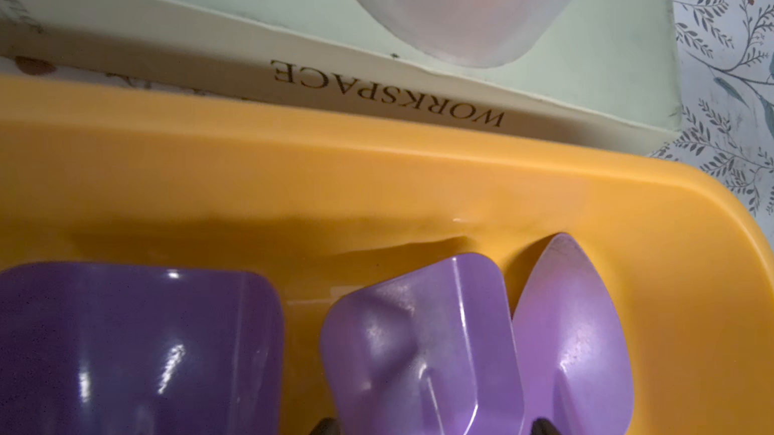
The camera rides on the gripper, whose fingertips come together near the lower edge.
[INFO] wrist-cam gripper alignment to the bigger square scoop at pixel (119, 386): Left 7.7 centimetres, up 2.2 centimetres.
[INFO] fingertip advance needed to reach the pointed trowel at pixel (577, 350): 4.8 centimetres.
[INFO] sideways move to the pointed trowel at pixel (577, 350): Right 6.2 centimetres.
